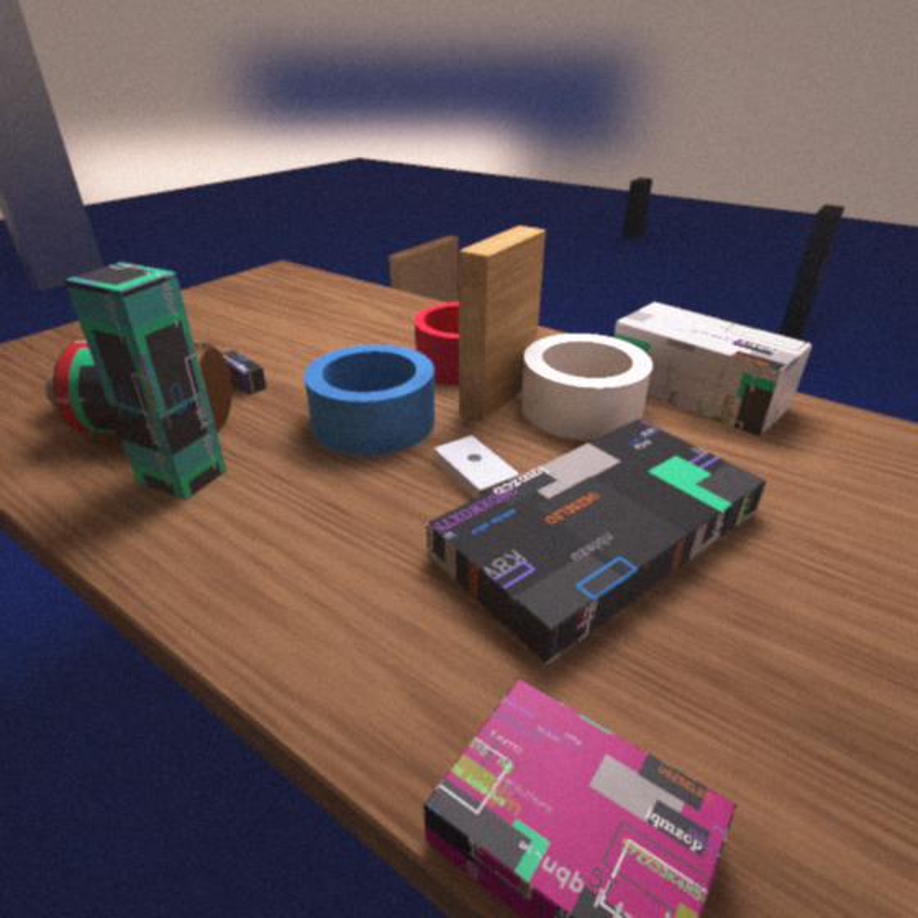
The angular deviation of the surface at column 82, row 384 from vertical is 31 deg.
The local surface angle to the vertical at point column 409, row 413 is 0 deg.
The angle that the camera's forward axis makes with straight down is 56 deg.
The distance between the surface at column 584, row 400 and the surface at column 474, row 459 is 9.9 centimetres.
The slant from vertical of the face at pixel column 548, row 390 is 0 deg.
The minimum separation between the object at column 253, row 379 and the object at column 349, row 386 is 7.0 centimetres.
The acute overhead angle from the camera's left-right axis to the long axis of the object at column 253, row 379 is 45 deg.
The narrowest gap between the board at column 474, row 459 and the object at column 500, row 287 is 4.2 centimetres.
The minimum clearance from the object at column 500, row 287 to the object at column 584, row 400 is 0.7 centimetres.
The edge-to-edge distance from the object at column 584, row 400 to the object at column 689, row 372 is 0.9 centimetres.
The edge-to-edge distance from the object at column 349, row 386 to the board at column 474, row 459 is 2.8 centimetres.
